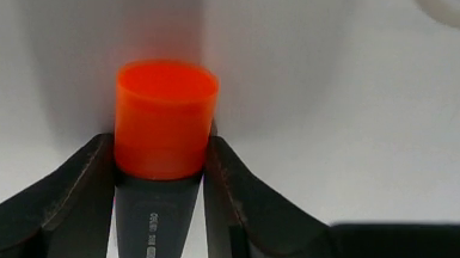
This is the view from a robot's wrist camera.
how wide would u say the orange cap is I'd put it at 0.025 metres.
